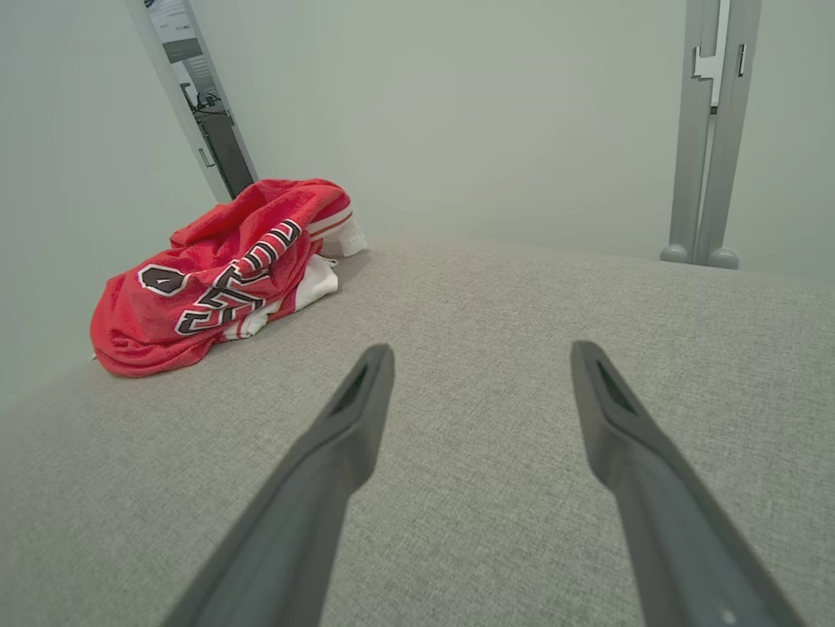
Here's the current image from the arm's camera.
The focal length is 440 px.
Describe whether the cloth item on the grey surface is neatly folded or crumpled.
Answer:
It is crumpled in a loose heap.
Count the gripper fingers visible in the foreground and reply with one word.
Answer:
Two
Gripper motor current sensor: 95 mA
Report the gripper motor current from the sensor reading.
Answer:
95 mA
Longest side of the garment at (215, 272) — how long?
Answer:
~25.1 cm
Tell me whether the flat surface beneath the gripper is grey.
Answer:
Yes, it is grey.
